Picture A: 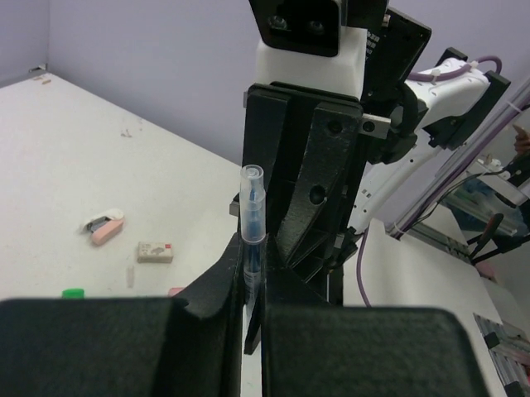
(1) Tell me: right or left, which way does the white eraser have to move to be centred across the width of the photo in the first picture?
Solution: Right.
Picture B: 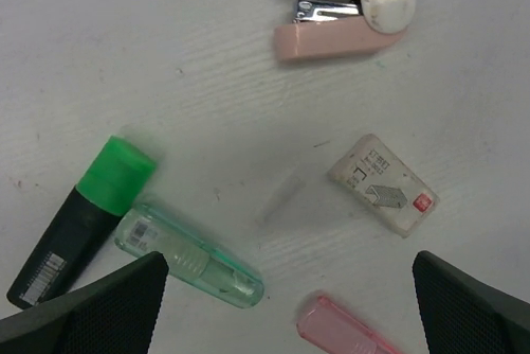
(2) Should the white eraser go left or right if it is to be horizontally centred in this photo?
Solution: Left.
